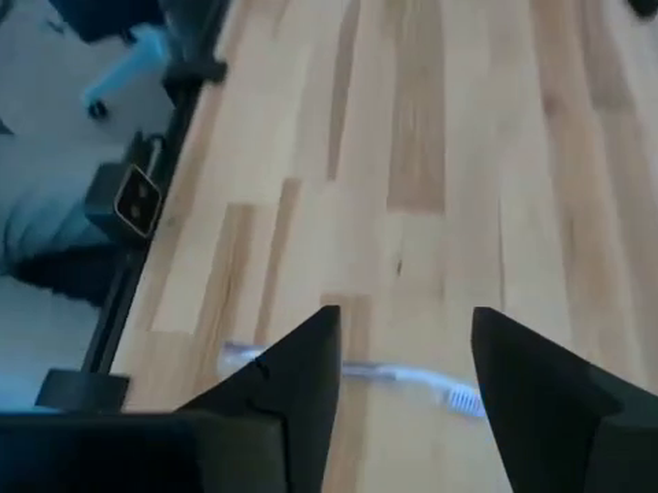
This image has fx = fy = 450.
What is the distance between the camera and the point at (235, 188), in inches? approx. 15.0 inches
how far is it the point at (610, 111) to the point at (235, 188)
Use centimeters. approx. 33.4 centimeters
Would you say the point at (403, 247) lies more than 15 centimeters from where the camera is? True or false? true
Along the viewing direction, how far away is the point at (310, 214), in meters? approx. 0.361 meters
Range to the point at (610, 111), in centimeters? approx. 37.3 centimeters
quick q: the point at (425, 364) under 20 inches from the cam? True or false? true
